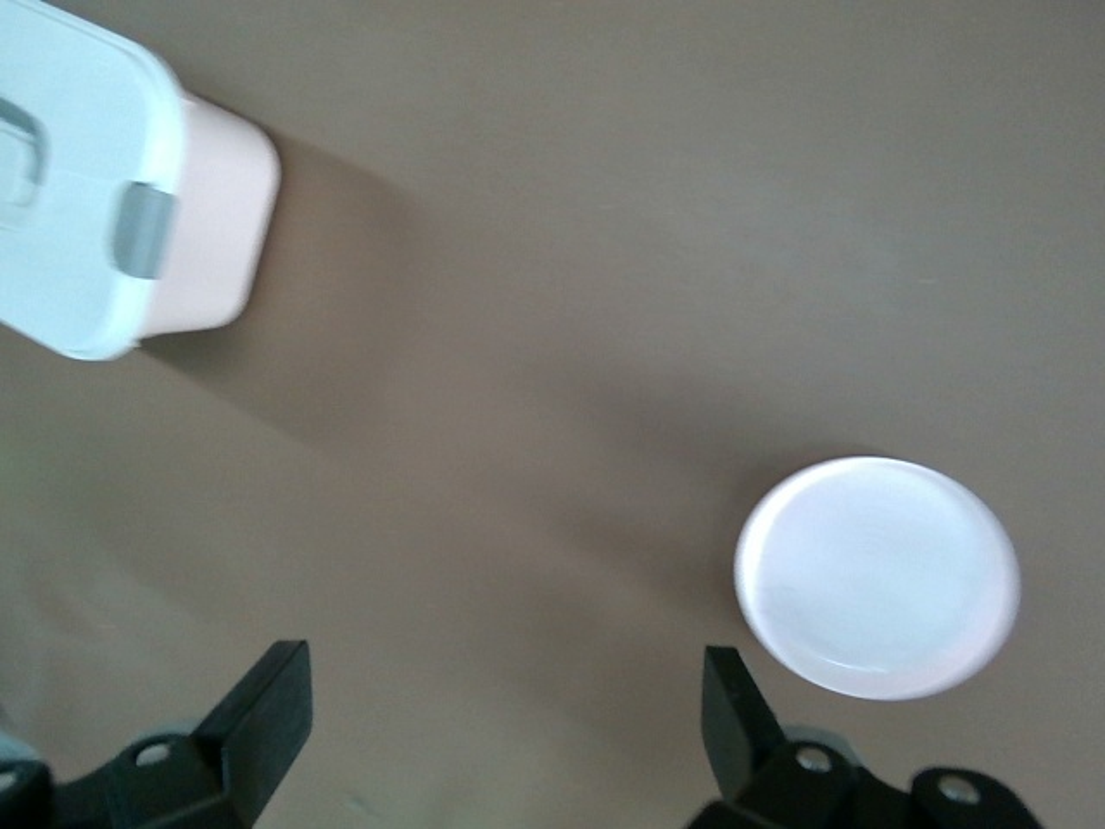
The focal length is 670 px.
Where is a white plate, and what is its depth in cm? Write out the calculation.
Pixel: (876, 577)
Edge pixels: (876, 458), (876, 698)
Size in pixels = 698 − 458 = 240 px
Physical size ≈ 18.5 cm
Distance = focal length × physical size / size in pixels = 670 × 18.5 / 240 = 51.6 cm
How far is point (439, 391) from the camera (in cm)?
59.6
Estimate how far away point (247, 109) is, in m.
0.618
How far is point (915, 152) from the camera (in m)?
0.461
